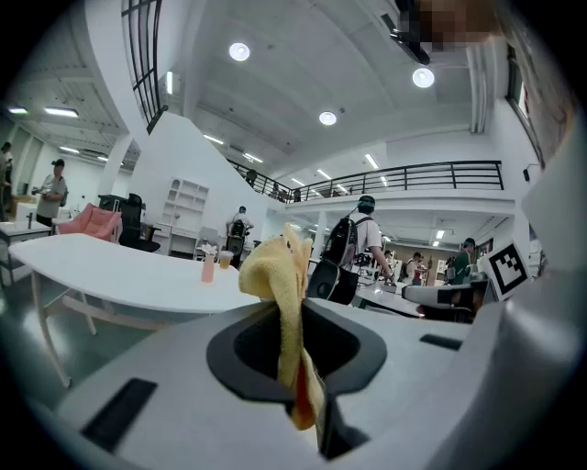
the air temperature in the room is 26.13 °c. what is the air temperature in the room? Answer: the air temperature in the room is 26.13 °c.
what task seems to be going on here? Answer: the gripper seems to be holding and moving a yellow cloth.
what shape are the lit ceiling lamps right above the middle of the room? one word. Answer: round
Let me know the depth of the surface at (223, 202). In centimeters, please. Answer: 344 cm.
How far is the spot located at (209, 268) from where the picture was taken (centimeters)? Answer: 57 cm.
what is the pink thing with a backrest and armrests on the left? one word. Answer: chair
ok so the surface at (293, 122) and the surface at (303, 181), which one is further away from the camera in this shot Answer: The surface at (303, 181).
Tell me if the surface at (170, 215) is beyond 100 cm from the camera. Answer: Yep.
